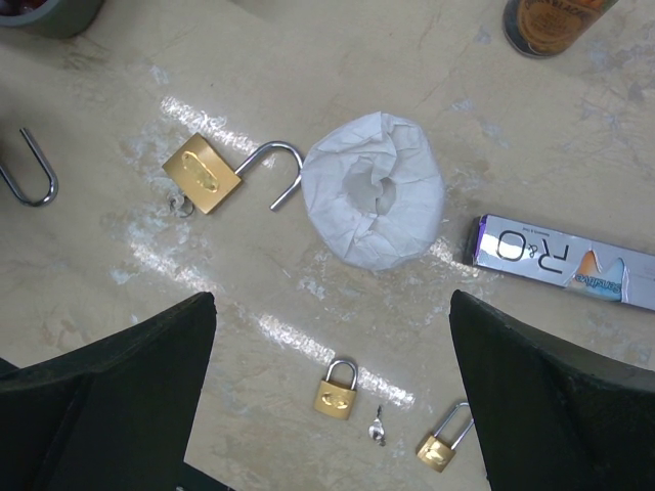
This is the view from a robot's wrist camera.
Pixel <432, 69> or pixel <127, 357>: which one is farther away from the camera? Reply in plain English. Between pixel <432, 69> and pixel <127, 357>, the object deeper in the scene is pixel <432, 69>.
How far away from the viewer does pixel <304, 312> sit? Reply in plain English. Seen from the camera, pixel <304, 312> lies at a depth of 40.4 cm.
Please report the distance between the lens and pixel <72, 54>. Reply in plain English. From where the picture was taken, pixel <72, 54> is about 41.3 cm away.
